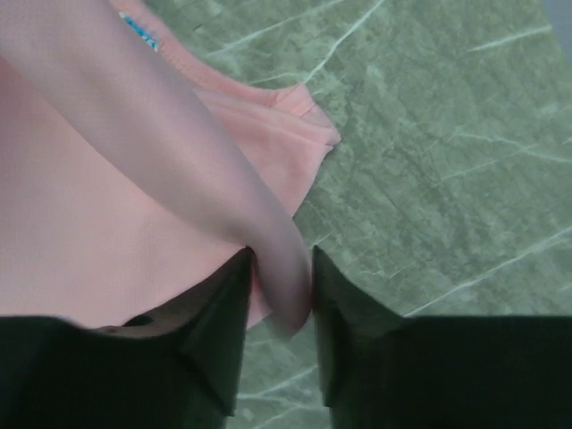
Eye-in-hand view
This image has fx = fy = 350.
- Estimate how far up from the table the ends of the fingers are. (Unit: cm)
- 6.0cm
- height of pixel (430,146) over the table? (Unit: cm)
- 0.0cm
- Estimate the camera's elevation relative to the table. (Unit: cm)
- 20.3cm
